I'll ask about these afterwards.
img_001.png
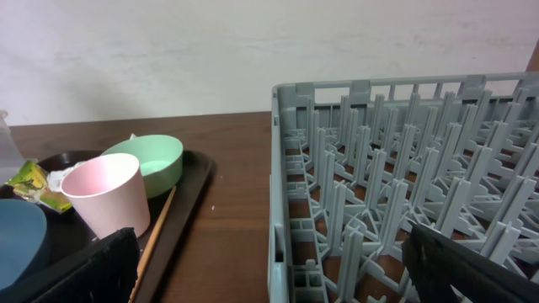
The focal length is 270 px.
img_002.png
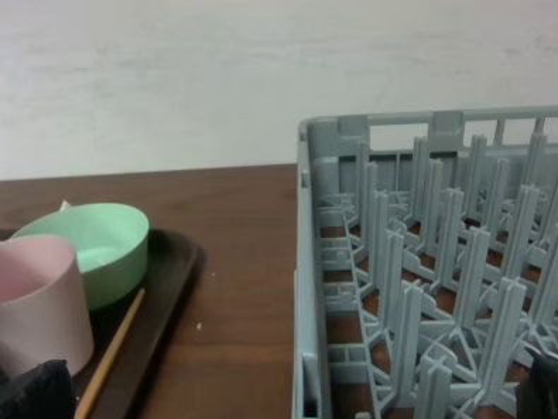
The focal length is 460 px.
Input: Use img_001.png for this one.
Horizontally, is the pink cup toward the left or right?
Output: left
